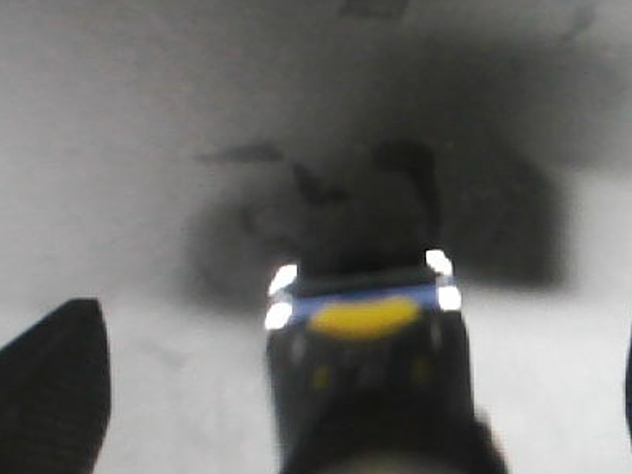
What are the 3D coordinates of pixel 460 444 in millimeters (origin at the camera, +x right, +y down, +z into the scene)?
(21, 30, 116)

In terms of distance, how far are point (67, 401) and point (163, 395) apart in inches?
2.05

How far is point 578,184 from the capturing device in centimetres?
14.6

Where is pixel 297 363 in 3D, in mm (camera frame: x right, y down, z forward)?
(-3, 21, 138)

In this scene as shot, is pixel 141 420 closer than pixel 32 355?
No

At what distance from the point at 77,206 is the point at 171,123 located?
0.023m

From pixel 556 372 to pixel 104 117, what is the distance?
0.325 feet

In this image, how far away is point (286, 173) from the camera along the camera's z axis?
0.479 ft

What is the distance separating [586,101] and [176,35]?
75 mm

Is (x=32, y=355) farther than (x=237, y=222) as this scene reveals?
No

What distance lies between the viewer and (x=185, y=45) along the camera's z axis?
139mm

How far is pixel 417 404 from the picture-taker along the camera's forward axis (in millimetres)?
123

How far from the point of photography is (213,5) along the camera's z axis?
13.7cm

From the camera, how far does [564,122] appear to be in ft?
0.468

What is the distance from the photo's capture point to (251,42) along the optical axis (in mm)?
139

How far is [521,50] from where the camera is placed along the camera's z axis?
5.47 inches

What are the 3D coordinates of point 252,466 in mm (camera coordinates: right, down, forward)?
(-12, 45, 164)

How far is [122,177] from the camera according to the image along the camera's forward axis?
147 millimetres

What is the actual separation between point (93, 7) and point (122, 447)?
84 millimetres

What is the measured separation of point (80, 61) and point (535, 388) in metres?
0.106

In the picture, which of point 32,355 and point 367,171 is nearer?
point 32,355
